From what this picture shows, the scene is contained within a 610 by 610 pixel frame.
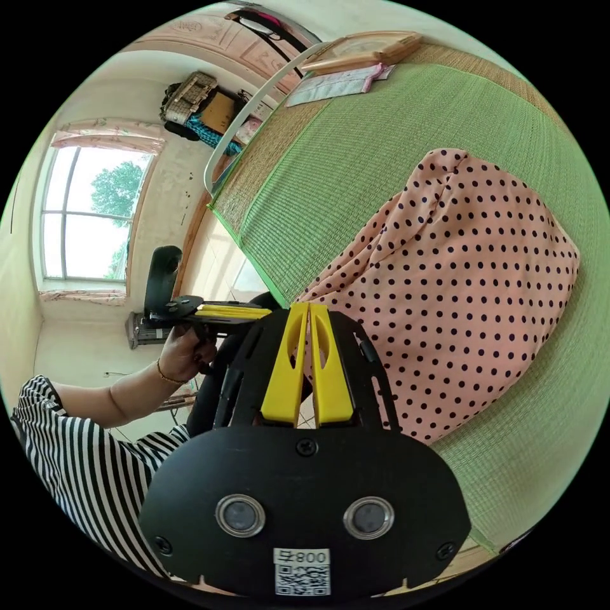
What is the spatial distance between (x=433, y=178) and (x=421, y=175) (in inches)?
0.58

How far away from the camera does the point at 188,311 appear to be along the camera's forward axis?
7.24 inches

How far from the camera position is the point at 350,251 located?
0.695 feet

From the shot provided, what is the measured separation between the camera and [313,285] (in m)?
0.246

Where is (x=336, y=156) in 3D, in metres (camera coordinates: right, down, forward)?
(0.052, -0.274, 0.246)

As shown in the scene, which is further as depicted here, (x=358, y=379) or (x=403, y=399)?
(x=403, y=399)

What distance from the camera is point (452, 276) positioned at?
0.147 meters

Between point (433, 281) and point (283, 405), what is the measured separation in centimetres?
18.4

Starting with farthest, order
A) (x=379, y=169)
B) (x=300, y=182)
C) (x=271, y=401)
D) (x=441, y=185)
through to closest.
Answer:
(x=300, y=182)
(x=379, y=169)
(x=441, y=185)
(x=271, y=401)

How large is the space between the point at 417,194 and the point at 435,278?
0.318 ft

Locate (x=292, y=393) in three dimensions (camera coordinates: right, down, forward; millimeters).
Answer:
(-6, 33, 66)

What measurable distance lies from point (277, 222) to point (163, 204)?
2.581 meters

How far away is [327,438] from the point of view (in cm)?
4.7

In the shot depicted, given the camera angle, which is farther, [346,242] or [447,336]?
[346,242]

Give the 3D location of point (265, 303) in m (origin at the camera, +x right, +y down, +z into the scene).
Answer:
(-0.076, -0.012, 0.318)

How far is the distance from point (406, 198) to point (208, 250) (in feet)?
7.490

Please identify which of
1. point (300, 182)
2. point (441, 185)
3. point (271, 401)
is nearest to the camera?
point (271, 401)

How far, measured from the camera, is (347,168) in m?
0.234

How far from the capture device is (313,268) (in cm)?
26.4

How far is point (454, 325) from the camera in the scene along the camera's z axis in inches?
5.80

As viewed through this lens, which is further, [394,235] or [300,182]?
[300,182]

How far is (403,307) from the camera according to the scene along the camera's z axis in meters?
0.179

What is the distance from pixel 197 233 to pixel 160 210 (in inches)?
26.30
